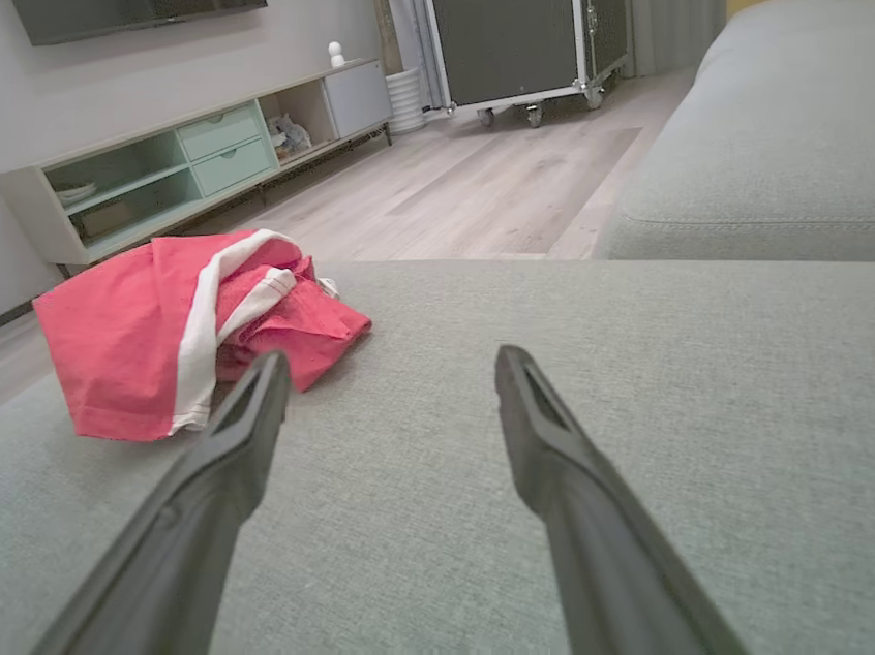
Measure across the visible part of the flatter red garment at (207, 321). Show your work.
True span ≈ 17.9 cm
Edges: (58, 376), (320, 281)
Apparent span = sqrt((320 - 58)^2 + (376 - 281)^2) = 279 px
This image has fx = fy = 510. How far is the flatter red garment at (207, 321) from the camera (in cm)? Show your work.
Distance from the camera = focal length * true span / apparent span = 510 * 17.9 / 279 = 32.7 cm
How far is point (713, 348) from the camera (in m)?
0.26
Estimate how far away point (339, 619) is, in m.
0.19
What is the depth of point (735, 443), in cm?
20.2
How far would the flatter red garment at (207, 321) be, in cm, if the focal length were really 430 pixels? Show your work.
Distance from the camera = focal length * true span / apparent span = 430 * 17.9 / 279 = 27.6 cm
